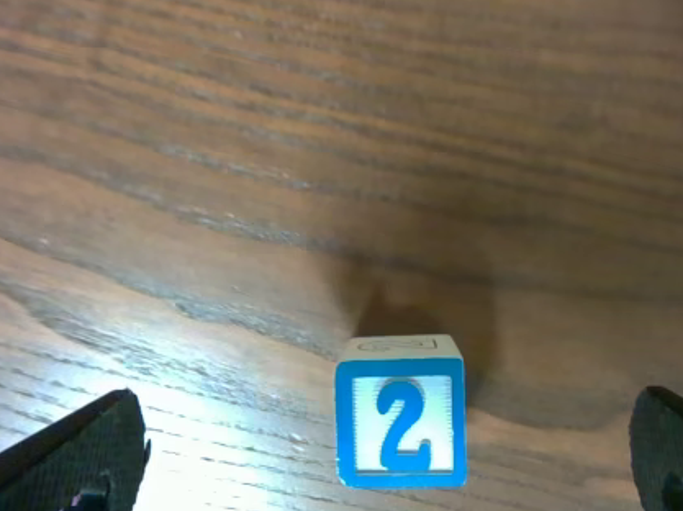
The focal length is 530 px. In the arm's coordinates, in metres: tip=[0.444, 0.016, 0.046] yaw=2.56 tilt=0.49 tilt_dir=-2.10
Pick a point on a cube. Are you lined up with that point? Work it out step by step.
Cube: pixel (402, 370)
Where the gripper would land: (382, 395)
Error right in the picture ~ 0.005 m
Error up in the picture ~ 0.006 m
Picture right, in the arm's axes = (cos(yaw), sin(yaw)) = (cos(2.56), sin(2.56)) = (-0.836, 0.549)
Picture up, in the arm's axes = (-sin(yaw), cos(yaw)) = (-0.549, -0.836)
Move = error right * picture right + error up * picture up = 0.005 * (-0.836, 0.549) + 0.006 * (-0.549, -0.836) = (-0.007, -0.002) m
Target = tip + move = (0.444, 0.016) + (-0.007, -0.002) = (0.437, 0.014) m
Length of the move = sqrt((-0.007)**2 + (-0.002)**2) = 0.007 m
Lined up (within 0.02 m)? 0.007 < 0.02, so yes
